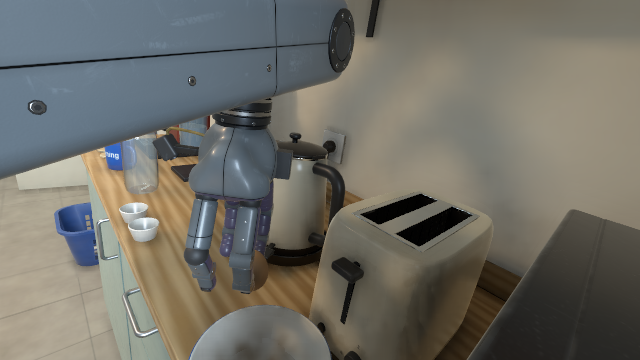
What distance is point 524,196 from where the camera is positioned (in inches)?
20.19

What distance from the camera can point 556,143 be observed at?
47.1 centimetres

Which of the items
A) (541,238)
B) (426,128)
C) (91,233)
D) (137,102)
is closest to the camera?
(137,102)

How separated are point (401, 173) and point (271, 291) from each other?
0.398m

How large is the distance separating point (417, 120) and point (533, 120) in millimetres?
213

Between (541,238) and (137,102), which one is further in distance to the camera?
(541,238)

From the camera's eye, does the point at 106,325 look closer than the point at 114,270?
No

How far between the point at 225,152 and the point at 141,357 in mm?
771

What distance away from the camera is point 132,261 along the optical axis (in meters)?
0.511

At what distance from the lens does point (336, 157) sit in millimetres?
823

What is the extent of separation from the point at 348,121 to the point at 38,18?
28.86 inches

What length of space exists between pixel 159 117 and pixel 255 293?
42.5cm

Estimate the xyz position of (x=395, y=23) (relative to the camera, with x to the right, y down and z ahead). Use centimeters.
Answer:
(17.0, -35.3, 64.7)

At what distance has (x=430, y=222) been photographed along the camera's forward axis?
41.3 cm

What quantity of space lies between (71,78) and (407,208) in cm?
45.6

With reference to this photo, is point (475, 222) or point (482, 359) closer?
point (482, 359)

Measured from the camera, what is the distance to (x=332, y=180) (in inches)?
19.45

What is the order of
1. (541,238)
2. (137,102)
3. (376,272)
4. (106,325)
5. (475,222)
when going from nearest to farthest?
(137,102) < (376,272) < (475,222) < (541,238) < (106,325)

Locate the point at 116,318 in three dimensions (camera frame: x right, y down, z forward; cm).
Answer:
(-76.8, 52.2, 108.2)

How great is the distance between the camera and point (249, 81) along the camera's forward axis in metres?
0.156

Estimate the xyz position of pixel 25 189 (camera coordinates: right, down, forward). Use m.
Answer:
(-2.516, 0.081, 2.450)

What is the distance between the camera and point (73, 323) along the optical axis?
1.357m

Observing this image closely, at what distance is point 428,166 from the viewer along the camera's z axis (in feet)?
2.085
